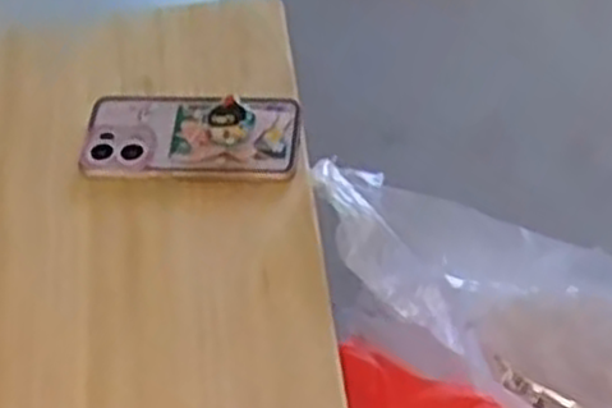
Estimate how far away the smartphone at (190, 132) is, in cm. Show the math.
Edges: (84, 136), (300, 139)
Actual size across the line of sight ≈ 16.3 cm
Size in the image = sqrt((300 - 84)^2 + (139 - 136)^2) = 216 px
Focal length ≈ 960 px
Depth = focal length * actual size / size in the image = 960 * 16.3 / 216 = 72.4 cm
